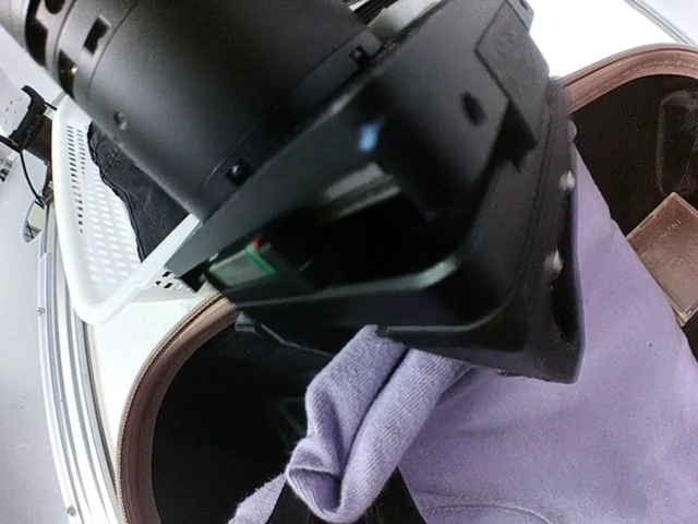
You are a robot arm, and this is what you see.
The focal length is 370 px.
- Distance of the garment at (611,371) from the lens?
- approximately 14.6 centimetres
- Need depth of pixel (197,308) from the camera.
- approximately 15.8 centimetres
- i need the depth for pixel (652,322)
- approximately 14.5 centimetres
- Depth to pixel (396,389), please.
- approximately 8.3 centimetres
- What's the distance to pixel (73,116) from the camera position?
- approximately 32.9 centimetres
